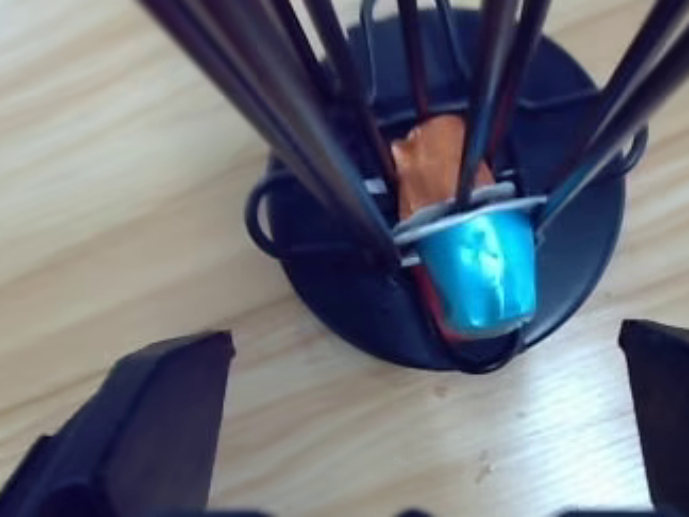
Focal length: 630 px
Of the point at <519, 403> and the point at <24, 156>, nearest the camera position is the point at <519, 403>.
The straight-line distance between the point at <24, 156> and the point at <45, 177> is 0.01 m.
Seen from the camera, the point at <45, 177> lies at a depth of 0.23 m.
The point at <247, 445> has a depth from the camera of 0.21 m.
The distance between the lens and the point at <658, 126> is 0.20 m.
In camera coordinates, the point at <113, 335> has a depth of 0.22 m.
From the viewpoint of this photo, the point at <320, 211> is 0.20 m away.
